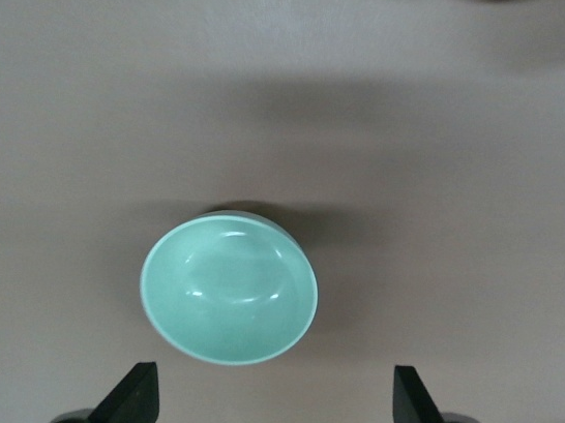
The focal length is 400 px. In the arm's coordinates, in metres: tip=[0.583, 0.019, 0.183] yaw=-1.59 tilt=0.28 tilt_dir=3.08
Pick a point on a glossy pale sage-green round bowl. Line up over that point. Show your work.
Glossy pale sage-green round bowl: at (228, 283)
Spot straight below the gripper: (292, 213)
Offset right in the image ≈ -0.058 m
Offset up in the image ≈ -0.063 m
Image right, in the arm's axes = (cos(yaw), sin(yaw)) = (cos(-1.59), sin(-1.59)) = (-0.019, -1.000)
Image up, in the arm's axes = (-sin(yaw), cos(yaw)) = (1.000, -0.019)
Move = offset right × image right + offset up × image up = -0.058 × (-0.019, -1.000) + (-0.063) × (1.000, -0.019) = (-0.062, 0.059) m
New position = tip + move = (0.583, 0.019) + (-0.062, 0.059) = (0.521, 0.078) m
Length of the move = √((-0.062)² + 0.059²) = 0.086 m
Lined up to begin with (within 0.02 m)? 0.086 ≥ 0.02, so no
